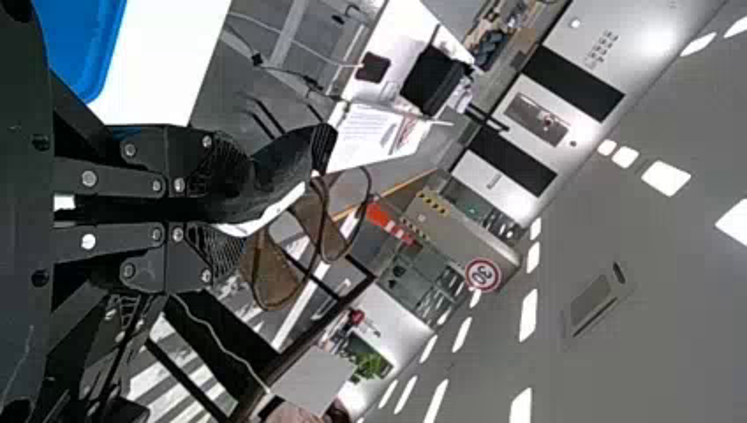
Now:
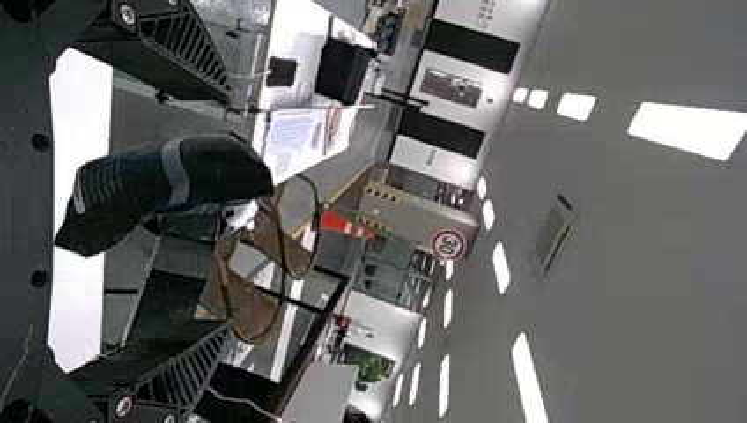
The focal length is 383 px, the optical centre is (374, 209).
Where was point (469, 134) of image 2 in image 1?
[540, 171]
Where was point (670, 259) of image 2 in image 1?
[720, 376]
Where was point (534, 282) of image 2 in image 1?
[558, 342]
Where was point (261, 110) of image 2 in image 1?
[343, 99]
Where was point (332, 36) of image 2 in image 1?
[433, 44]
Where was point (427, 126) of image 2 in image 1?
[500, 150]
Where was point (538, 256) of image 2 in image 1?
[571, 317]
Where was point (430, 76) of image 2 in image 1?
[519, 102]
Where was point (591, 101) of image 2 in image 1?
[683, 178]
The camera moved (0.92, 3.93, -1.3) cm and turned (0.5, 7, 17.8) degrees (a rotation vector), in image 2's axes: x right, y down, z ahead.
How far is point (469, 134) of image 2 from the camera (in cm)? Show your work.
Same point in image 1: (540, 171)
Lens distortion: small
Without the rotation = (540, 171) rotated by (-0.5, -7, -17.8) degrees = (470, 136)
Shift in y = 136 − 134 = 2 px, too small to triangulate
Estimated depth ≈ 877.4 cm
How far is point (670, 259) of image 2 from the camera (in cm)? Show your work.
Same point in image 1: (720, 376)
Lens distortion: small
Without the rotation = (720, 376) rotated by (-0.5, -7, -17.8) degrees = (674, 267)
Shift in y = 267 − 259 = 8 px, too small to triangulate
Estimated depth ≈ 229.6 cm
